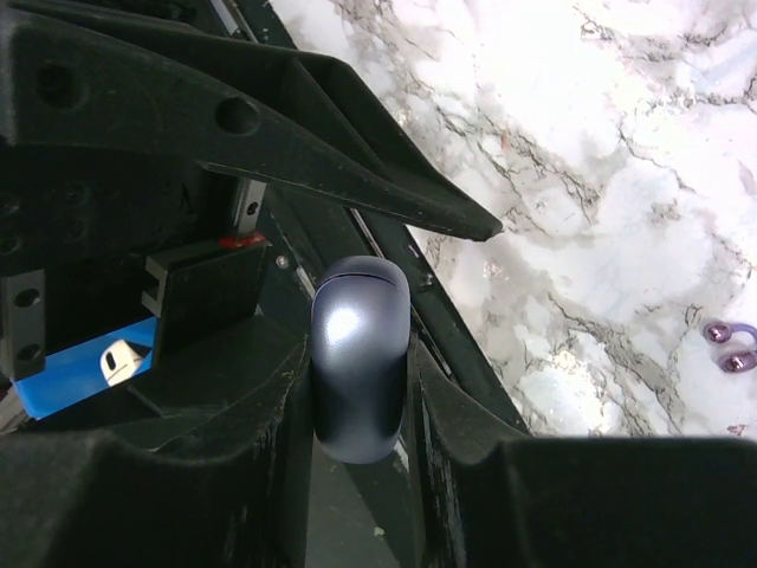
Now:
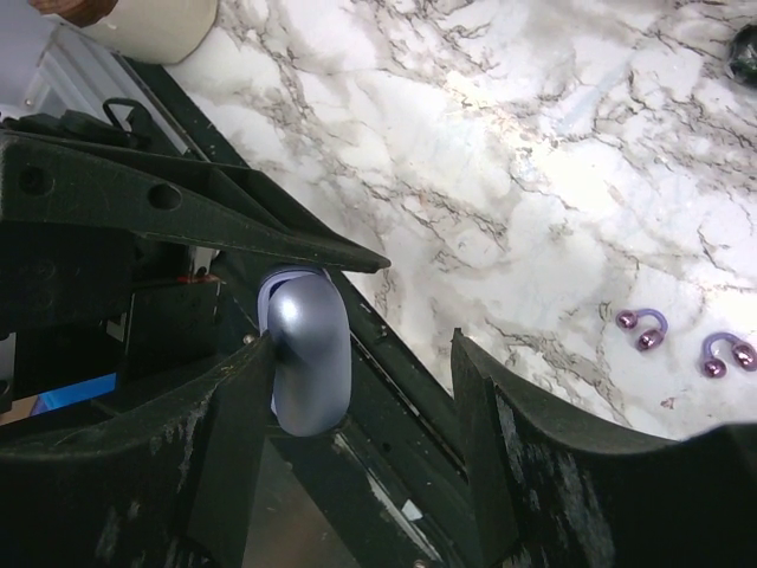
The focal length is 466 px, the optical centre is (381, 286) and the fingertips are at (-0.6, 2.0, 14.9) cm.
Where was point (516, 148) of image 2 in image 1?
[637, 100]
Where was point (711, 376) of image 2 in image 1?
out of view
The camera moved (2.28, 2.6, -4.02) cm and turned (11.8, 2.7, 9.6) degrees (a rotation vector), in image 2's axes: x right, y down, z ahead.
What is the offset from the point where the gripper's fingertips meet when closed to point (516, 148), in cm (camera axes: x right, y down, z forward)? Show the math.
Match in image 1: (637, 100)
Lens distortion: small
Without the rotation = (637, 100) rotated by (-11.8, -2.7, -9.6) degrees = (570, 173)
Parallax in x = 570 - 516 = 54 px
Pixels from centre = 570 - 381 = 189 px
Depth = (focal length * move right - pixels from centre * move ahead) / parallax = (466 * 2.28 - 189 * (-4.02)) / 54 = (1062.48 - (-759.78)) / 54 = 1822.26 / 54 = 33.7 cm
Right of the camera = (x - centre x) * depth / focal length = (516 - 381) * 33.7 / 466 = 9.8 cm
Down from the camera = (y - centre y) * depth / focal length = (148 - 286) * 33.7 / 466 = -10.0 cm
From the fingertips = (right, down, depth) - fingertips = (9.8, -10.0, 33.7) - (-0.6, 2.0, 14.9) = (10.4, -12.0, 18.8) cm
Is that point where the fingertips would close? no
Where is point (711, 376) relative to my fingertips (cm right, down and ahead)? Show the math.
Match in image 1: out of view, so can't triangulate
Estimated depth ~ 27.7 cm
Right of the camera ~ 19.9 cm
Down from the camera ~ 5.5 cm
From the fingertips = (right, down, depth) - fingertips = (19.9, 5.5, 27.7) - (-0.6, 2.0, 14.9) = (20.5, 3.5, 12.8) cm
Is that point where the fingertips would close? no
